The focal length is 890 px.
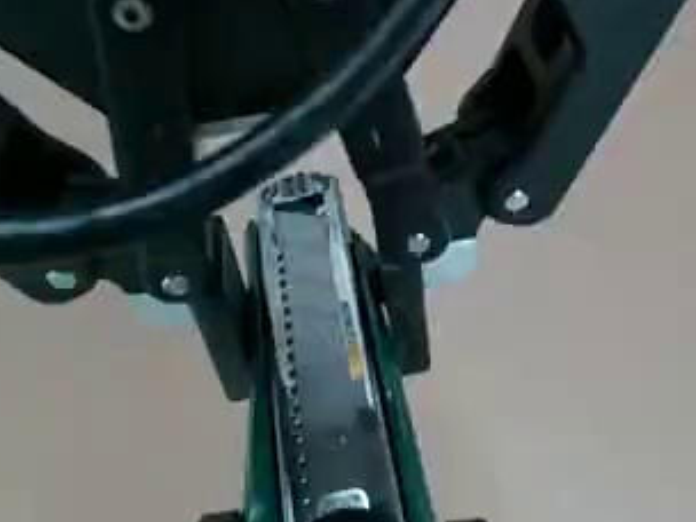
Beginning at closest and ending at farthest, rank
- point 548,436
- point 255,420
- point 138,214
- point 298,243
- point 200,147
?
point 138,214 < point 200,147 < point 255,420 < point 298,243 < point 548,436

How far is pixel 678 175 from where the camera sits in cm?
60.1

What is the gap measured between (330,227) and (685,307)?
18.76 inches

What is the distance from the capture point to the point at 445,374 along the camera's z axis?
0.587 m

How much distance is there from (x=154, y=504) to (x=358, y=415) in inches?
18.57

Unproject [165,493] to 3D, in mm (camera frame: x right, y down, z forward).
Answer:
(-116, 149, 581)

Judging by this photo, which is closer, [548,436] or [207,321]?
[207,321]

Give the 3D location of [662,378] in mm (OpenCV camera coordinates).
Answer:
(212, 79, 586)

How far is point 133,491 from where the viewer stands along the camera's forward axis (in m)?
0.582

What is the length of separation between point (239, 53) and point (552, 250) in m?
0.500

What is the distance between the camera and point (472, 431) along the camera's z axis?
1.912 feet

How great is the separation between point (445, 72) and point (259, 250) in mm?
460

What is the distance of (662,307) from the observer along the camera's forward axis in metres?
0.591

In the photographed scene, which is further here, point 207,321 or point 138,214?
point 207,321

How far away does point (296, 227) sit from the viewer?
177 mm

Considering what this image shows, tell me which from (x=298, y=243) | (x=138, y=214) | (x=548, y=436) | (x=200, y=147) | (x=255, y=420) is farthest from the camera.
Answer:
(x=548, y=436)

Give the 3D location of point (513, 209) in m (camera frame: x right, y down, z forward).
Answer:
(0.030, -0.009, 0.157)

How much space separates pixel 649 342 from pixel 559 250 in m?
0.086

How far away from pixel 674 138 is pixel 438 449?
0.270 metres

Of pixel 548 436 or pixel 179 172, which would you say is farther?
pixel 548 436

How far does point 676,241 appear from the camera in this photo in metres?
0.596

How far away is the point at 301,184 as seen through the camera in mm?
187

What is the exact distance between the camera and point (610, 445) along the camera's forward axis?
581mm
